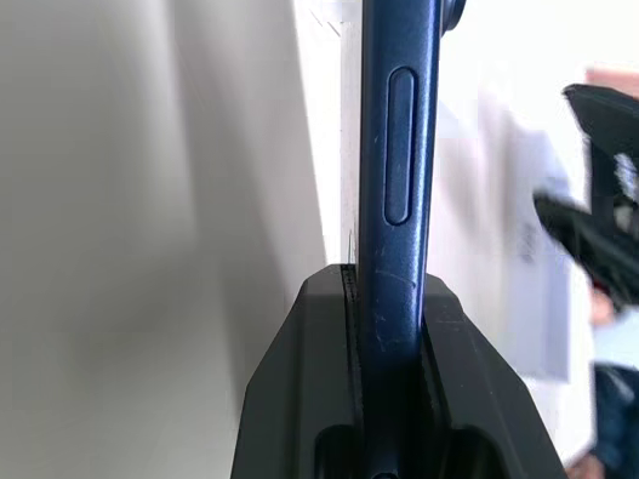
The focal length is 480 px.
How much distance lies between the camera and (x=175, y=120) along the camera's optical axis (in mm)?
120

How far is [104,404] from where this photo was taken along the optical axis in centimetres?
10.2

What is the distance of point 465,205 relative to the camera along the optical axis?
26.5cm

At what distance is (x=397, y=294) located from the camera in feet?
0.214

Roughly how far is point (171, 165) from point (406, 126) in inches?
2.90

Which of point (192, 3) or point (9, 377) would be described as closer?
point (9, 377)

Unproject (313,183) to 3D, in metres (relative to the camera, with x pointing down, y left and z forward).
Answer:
(-0.019, 0.002, 0.162)

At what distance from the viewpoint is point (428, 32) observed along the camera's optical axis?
0.062 m

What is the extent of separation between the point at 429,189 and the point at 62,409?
0.277 feet

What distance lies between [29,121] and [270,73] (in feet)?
0.244

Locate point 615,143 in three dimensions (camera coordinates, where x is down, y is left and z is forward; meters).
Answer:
(-0.046, -0.143, 0.226)

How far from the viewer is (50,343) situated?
0.094 m

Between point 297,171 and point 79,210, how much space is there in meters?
0.073

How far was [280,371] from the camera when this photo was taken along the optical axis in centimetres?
6.6

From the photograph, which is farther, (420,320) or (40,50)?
(40,50)

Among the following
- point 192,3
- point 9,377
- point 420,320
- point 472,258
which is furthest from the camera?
point 472,258

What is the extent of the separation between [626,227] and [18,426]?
0.234 metres

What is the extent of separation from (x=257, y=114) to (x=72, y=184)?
0.061m

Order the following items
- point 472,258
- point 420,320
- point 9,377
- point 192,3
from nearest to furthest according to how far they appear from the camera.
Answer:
1. point 420,320
2. point 9,377
3. point 192,3
4. point 472,258

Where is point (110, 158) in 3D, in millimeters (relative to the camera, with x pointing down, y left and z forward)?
(-18, 46, 106)

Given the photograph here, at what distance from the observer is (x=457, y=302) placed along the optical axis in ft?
0.260

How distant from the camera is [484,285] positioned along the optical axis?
11.40 inches

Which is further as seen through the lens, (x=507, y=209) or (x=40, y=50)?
(x=507, y=209)
